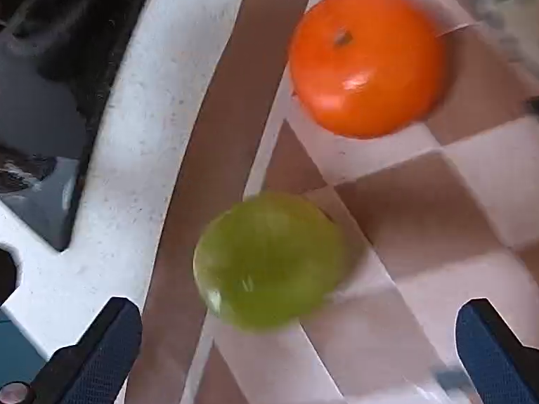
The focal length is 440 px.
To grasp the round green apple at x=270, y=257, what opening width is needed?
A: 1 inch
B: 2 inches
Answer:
B
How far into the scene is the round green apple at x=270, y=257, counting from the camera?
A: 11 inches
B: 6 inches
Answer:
B
